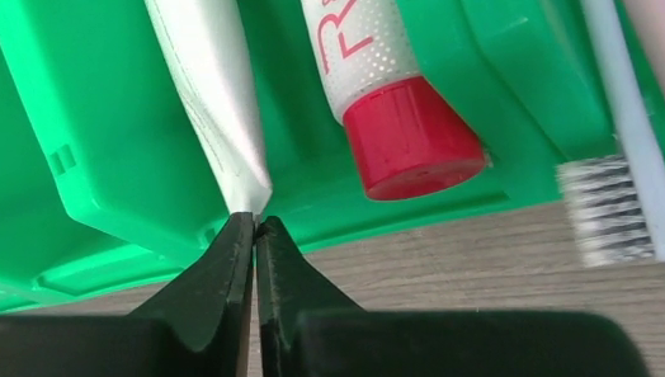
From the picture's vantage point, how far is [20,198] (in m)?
0.24

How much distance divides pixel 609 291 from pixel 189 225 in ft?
0.42

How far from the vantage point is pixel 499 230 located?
0.18 meters

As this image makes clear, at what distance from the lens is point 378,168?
0.12m

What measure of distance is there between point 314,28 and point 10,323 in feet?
0.38

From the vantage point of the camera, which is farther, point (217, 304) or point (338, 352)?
point (217, 304)

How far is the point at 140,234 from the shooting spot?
16.3cm

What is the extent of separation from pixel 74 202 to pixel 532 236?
0.453ft

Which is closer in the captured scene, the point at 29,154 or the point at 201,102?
the point at 201,102

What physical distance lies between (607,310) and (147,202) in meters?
0.14

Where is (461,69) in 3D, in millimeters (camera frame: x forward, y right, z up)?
(100, 23, 21)

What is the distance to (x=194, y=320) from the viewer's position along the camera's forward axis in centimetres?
7.8

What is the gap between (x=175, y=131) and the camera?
0.18 metres

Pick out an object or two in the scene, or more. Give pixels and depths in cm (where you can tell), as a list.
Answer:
- white toothpaste tube [183, 15]: 14.8 cm
- red-capped toothpaste tube [348, 28]: 12.7 cm
- pale blue toothbrush [608, 53]

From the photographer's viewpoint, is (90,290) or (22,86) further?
(90,290)

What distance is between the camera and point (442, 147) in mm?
117

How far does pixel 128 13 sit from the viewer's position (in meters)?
0.17

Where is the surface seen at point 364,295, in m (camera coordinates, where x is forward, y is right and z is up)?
(0.214, 0.011, -0.040)
